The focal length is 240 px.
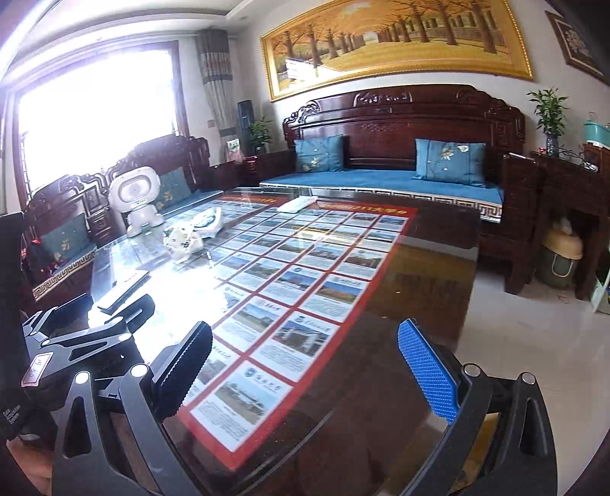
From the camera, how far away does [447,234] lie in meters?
0.47

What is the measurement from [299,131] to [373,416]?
232.3 centimetres

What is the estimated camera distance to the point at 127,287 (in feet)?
1.43

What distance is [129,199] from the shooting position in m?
0.83

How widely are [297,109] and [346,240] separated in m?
2.04

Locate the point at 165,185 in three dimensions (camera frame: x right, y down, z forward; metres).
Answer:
(-1.265, -0.652, 1.808)

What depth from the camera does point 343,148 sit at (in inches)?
70.47

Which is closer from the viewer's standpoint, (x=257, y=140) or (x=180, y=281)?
(x=180, y=281)

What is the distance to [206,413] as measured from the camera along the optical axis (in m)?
0.19

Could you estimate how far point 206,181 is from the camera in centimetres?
204.6

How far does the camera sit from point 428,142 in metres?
1.27

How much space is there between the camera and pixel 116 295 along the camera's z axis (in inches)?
16.22

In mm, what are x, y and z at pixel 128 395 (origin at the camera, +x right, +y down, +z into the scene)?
(-55, 44, 48)

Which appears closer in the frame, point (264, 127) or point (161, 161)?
point (161, 161)

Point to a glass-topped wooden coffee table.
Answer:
[427,260]

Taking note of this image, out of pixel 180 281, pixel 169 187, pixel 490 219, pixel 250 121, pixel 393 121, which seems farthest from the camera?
pixel 250 121

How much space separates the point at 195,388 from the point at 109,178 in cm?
223.8

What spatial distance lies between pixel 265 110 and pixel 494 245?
98.17 inches
